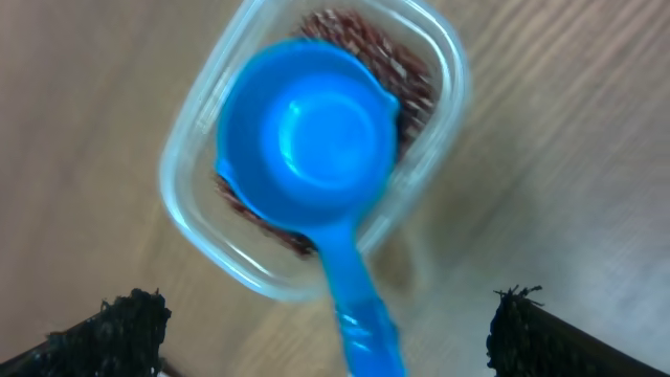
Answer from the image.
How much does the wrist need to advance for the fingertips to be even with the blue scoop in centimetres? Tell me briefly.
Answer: About 11.3 cm.
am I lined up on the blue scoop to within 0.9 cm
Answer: no
